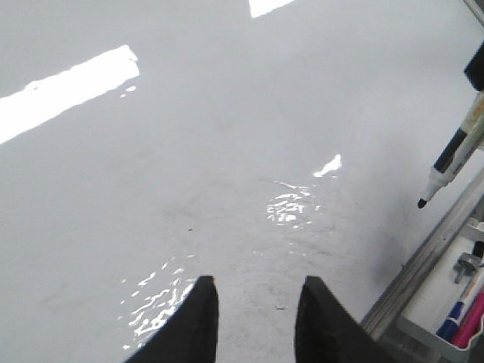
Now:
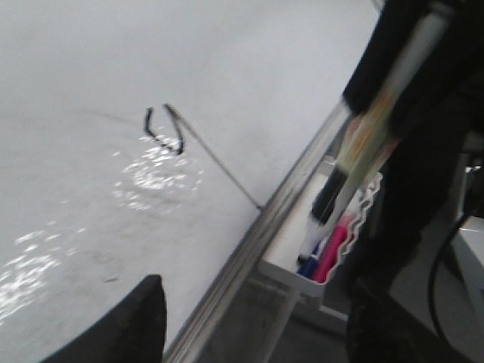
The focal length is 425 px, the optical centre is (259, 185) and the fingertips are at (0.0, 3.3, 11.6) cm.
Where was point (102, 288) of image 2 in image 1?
[275, 313]
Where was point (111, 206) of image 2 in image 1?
[280, 252]
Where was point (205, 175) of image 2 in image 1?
[351, 232]
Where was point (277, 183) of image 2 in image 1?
[417, 245]
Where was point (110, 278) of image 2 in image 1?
[280, 307]
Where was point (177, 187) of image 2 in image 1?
[329, 242]
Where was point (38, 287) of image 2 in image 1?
[233, 305]
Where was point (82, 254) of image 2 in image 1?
[261, 285]
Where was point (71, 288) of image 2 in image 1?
[254, 309]
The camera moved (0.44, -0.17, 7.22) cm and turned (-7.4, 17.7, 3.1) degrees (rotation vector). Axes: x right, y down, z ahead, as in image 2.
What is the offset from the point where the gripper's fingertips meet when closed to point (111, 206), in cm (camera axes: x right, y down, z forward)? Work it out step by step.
Match in image 1: (280, 252)
Lens distortion: small
Corrected for the turn = (280, 252) rotated by (7.4, -17.7, -3.1) degrees = (149, 200)
Disparity in x = 149 − 111 = 38 px
Pixels from centre = 149 − 259 = -110 px
Depth = (focal length × move right − pixels from centre × move ahead) / disparity = (425 × 0.44 − (-110) × 7.22) / 38 = (187 − (-794.2)) / 38 = 981.2 / 38 = 25.8 cm
Right of the camera = (x − centre x) × depth / focal length = (111 − 259) × 25.8 / 425 = -9.0 cm
Down from the camera = (y − centre y) × depth / focal length = (206 − 185) × 25.8 / 425 = 1.3 cm
From the fingertips = (right, down, depth) − fingertips = (-9.0, 1.3, 25.8) − (0.0, 3.3, 11.6) = (-9.0, -2.0, 14.2) cm
Between the fingers? no
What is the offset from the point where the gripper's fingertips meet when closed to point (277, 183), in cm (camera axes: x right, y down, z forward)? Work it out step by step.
Match in image 1: (417, 245)
Lens distortion: small
Corrected for the turn = (417, 245) rotated by (7.4, -17.7, -3.1) degrees = (280, 183)
Disparity in x = 280 − 277 = 3 px, too small to triangulate
Estimated depth ≈ 35.9 cm
Right of the camera = (x − centre x) × depth / focal length = (277 − 259) × 35.9 / 425 = 1.5 cm
Down from the camera = (y − centre y) × depth / focal length = (183 − 185) × 35.9 / 425 = -0.2 cm
From the fingertips = (right, down, depth) − fingertips = (1.5, -0.2, 35.9) − (0.0, 3.3, 11.6) = (1.5, -3.5, 24.3) cm
Between the fingers? no
